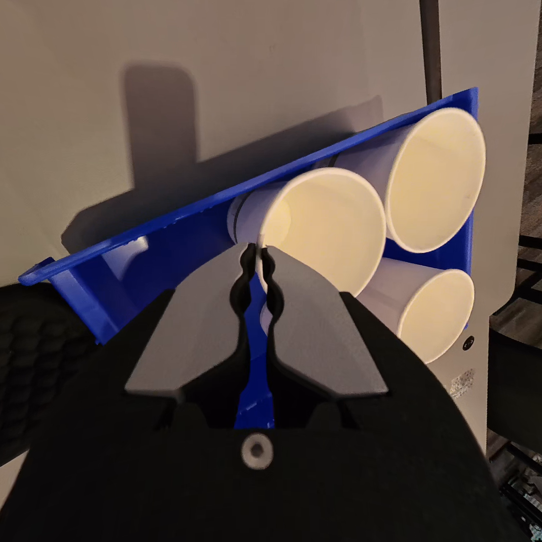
Q1. Which would the camera see as farther away: pixel 51,321 or pixel 274,190? Return JSON.
A1. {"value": "pixel 51,321"}

Q2. How far back from the lens is pixel 139,298? Give it in inches. Return JSON.
A2. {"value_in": 8.9}

Q3. Of pixel 496,455 and pixel 148,193, which one is farther from the camera? Return JSON.
A3. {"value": "pixel 496,455"}

Q4. If I'm looking through this camera, how far away is pixel 265,60? Give it in inches. Return JSON.
A4. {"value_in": 8.3}

